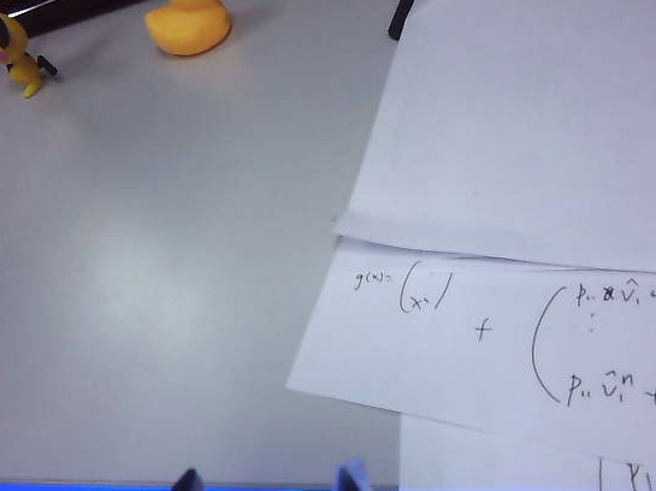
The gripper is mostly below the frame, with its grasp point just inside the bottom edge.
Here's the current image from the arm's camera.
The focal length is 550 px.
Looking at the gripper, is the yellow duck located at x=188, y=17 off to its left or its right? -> Left.
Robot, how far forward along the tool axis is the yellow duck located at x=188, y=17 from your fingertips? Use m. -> 0.285 m.
